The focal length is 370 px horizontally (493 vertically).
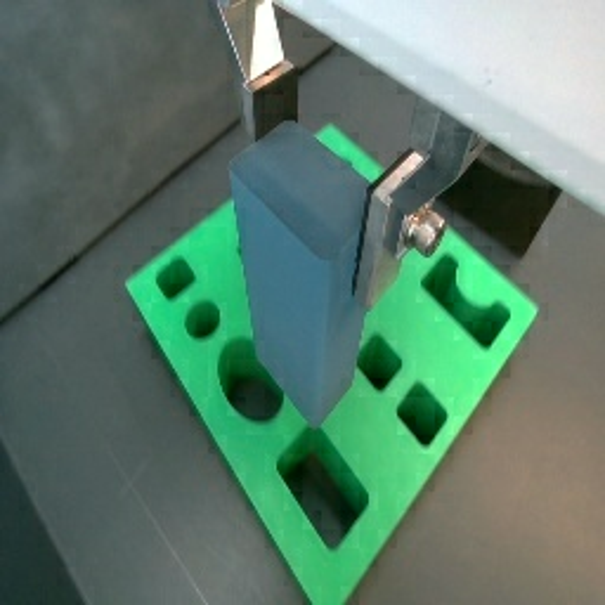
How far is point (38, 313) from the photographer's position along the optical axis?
33.7cm

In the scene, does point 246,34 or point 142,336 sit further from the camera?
point 142,336

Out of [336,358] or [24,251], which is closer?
[336,358]

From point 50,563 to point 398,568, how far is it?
0.758 feet

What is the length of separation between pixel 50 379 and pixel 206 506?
16.1 cm

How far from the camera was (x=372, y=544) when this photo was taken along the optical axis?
212 millimetres

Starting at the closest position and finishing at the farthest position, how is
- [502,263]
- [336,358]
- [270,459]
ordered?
[336,358], [270,459], [502,263]

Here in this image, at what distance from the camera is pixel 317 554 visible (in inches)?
8.25

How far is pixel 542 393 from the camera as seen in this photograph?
304 mm

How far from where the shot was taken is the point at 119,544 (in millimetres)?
256

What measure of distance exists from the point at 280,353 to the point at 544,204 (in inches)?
11.11

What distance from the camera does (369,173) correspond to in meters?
0.344

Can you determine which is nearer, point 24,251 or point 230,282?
point 230,282

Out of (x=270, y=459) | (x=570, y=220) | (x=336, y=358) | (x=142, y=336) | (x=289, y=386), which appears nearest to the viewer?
(x=336, y=358)

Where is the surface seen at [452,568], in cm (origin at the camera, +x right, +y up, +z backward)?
(10.7, -13.5, -25.0)

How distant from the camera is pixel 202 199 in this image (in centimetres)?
39.9

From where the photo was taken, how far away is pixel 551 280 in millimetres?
355

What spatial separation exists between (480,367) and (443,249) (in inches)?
3.24

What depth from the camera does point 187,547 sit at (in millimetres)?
256

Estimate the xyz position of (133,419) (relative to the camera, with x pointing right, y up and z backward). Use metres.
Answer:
(-0.130, -0.069, -0.295)

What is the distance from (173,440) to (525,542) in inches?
10.34

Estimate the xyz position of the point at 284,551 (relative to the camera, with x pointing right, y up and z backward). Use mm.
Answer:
(-6, -106, -210)

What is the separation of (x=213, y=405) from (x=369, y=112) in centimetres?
35.2
